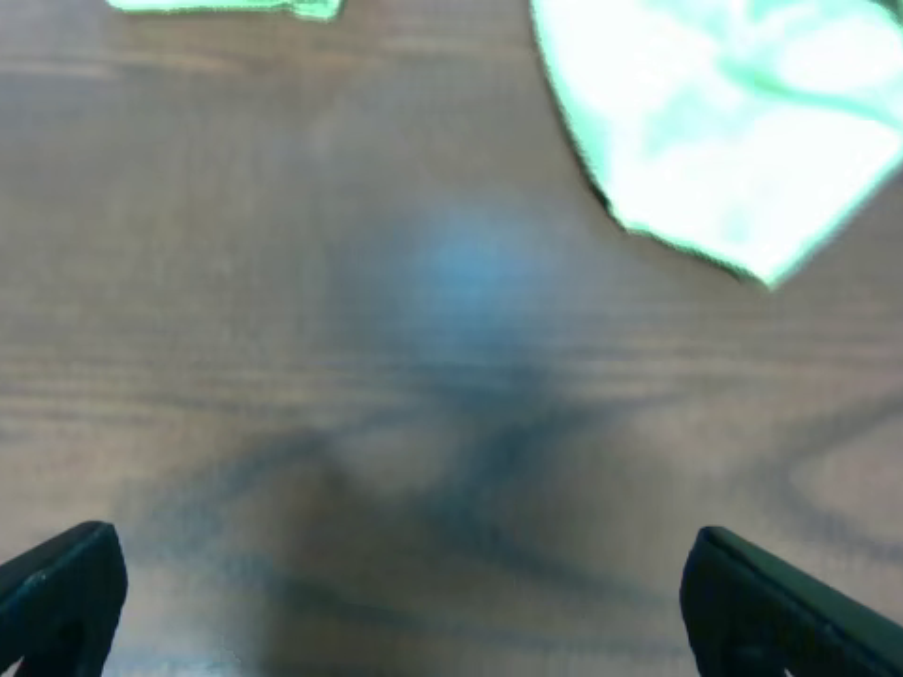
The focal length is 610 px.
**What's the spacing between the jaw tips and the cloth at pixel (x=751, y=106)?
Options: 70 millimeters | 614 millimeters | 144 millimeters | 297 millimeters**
297 millimeters

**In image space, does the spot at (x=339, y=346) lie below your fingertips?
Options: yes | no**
no

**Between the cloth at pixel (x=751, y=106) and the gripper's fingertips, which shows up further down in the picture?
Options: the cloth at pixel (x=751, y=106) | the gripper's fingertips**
the gripper's fingertips

